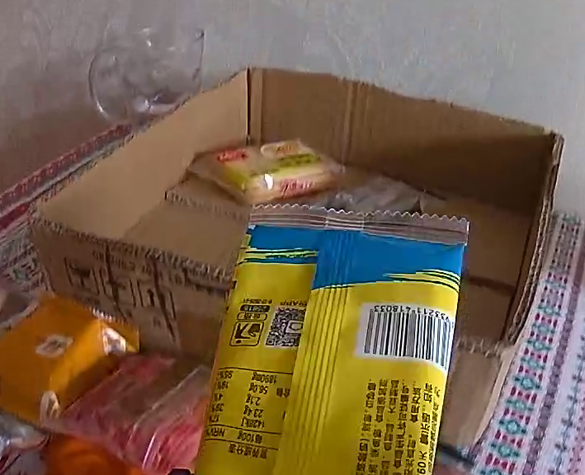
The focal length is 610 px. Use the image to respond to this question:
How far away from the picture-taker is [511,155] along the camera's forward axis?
43.8 cm

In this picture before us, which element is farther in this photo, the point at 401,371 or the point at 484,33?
the point at 484,33

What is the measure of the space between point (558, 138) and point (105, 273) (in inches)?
12.41

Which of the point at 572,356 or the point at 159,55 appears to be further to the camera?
the point at 159,55

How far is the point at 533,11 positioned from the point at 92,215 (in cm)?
34.2

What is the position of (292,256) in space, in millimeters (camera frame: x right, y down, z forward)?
(0, 5, 162)

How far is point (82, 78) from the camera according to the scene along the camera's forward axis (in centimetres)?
64.8

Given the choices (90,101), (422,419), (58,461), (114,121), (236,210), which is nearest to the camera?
(422,419)

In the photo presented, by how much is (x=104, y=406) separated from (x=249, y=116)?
1.055ft

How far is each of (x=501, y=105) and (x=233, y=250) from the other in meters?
0.243

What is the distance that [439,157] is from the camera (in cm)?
46.4

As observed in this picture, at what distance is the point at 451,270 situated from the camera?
0.485 ft

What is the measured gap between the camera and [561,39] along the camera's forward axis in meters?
0.415

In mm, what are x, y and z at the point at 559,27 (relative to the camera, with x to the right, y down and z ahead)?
(195, -164, 411)

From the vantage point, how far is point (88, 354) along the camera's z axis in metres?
0.288

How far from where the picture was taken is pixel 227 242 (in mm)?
394

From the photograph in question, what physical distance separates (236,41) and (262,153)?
0.155 meters

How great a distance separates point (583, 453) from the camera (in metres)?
0.279

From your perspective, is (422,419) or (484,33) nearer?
(422,419)

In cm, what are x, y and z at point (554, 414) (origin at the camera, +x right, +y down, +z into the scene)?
(14.3, 9.2, 30.2)

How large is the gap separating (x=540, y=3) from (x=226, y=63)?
0.933 ft

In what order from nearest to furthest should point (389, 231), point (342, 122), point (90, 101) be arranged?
1. point (389, 231)
2. point (342, 122)
3. point (90, 101)

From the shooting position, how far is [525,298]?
0.858 feet
